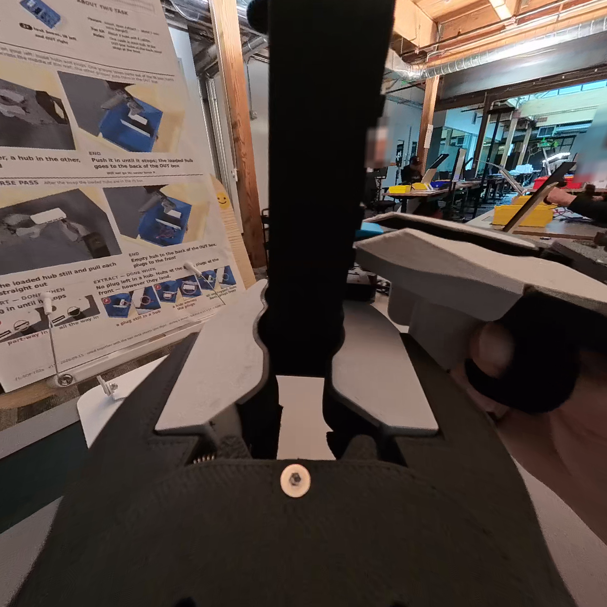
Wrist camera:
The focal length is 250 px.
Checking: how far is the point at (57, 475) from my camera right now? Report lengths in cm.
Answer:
Looks like 31.5 cm.
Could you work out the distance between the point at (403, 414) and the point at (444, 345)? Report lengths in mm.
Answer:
Roughly 51 mm.
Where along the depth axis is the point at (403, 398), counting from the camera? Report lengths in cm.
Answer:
Maybe 7.0 cm.
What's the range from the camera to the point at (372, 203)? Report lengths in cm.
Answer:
I'd estimate 473.3 cm.
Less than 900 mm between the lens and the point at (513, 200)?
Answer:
no
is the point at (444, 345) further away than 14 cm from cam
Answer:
no
